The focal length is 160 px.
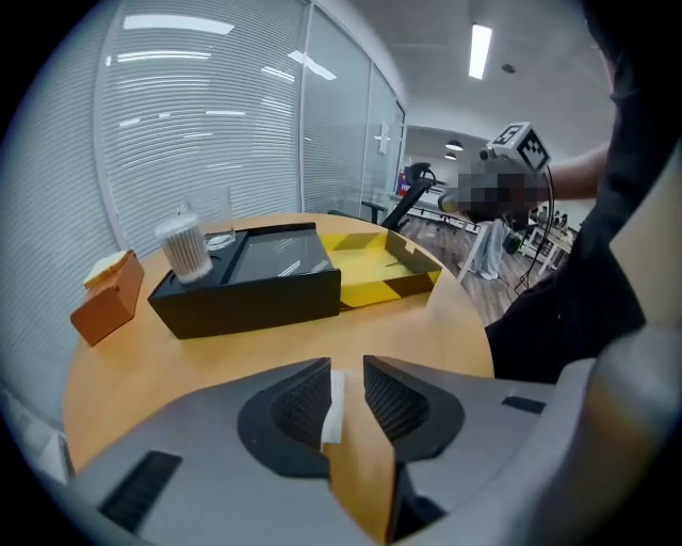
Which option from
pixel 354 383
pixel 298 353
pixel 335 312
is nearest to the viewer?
pixel 354 383

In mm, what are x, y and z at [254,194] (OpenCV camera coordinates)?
(-540, -482, 835)

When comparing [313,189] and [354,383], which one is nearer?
[354,383]

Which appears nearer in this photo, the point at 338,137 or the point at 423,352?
the point at 423,352

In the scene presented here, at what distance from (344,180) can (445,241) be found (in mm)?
2007

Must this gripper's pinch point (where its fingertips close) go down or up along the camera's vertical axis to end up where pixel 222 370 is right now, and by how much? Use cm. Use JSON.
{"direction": "down", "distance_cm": 6.4}

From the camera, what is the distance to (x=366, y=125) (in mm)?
1475

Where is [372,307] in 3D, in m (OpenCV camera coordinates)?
(0.046, 0.053, 0.253)

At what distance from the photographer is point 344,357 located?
18.3cm

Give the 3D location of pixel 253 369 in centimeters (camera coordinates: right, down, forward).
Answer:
(-10.7, 11.2, 15.9)

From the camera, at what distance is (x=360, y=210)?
210.5 centimetres

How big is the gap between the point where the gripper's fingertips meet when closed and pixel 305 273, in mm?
104

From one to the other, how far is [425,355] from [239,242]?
0.348 meters

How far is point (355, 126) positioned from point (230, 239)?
1.871 metres

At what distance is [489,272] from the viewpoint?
1588mm

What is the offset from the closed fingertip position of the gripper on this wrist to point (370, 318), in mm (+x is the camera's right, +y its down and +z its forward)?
(32, 13, 126)

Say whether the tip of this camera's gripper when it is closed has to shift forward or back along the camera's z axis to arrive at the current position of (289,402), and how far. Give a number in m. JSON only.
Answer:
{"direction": "back", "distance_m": 0.050}

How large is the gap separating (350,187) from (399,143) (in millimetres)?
2186

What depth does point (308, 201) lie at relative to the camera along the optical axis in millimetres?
1232

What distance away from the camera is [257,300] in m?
0.177

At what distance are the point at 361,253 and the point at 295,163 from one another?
1.025 metres

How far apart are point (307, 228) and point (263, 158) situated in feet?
2.750

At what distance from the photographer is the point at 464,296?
27.9 centimetres

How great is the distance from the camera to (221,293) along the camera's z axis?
0.157m

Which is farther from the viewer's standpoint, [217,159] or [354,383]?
[217,159]

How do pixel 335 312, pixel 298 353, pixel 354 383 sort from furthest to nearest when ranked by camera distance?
1. pixel 335 312
2. pixel 298 353
3. pixel 354 383

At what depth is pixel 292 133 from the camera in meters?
0.852
